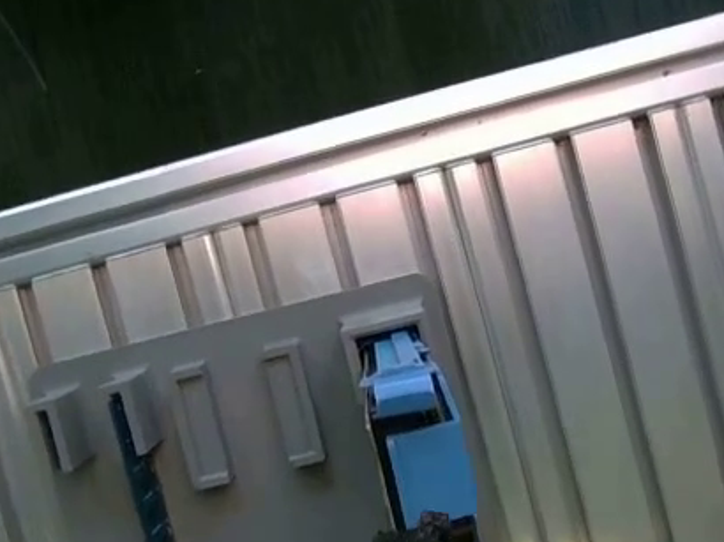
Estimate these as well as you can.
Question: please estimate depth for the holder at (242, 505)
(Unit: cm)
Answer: Depth: 34.3 cm.

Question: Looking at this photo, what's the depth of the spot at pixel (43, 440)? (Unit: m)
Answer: It's 0.323 m away.

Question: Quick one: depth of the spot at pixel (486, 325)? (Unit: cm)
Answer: 34.7 cm or so.

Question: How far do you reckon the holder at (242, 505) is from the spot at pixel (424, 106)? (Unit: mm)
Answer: The distance is about 216 mm.

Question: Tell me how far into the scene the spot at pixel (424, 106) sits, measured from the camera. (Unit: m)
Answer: Approximately 0.343 m.

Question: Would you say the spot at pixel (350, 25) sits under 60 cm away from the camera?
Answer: No

